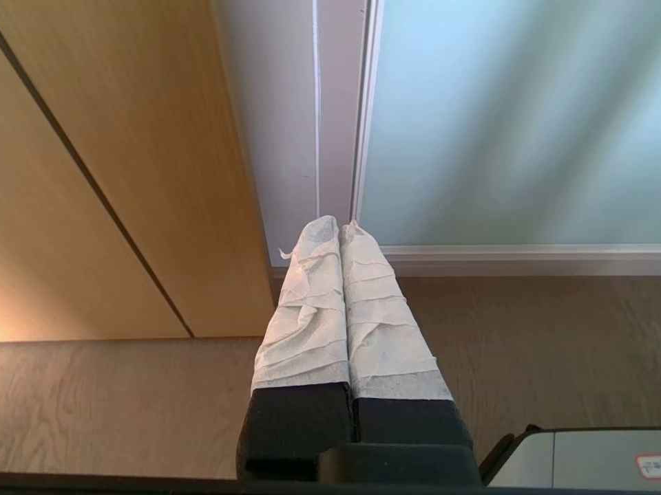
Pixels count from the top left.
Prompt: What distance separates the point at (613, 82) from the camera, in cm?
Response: 56.2 cm

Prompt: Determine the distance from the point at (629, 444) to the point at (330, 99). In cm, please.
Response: 50.3 cm

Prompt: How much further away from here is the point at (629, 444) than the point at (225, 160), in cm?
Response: 8.4 cm

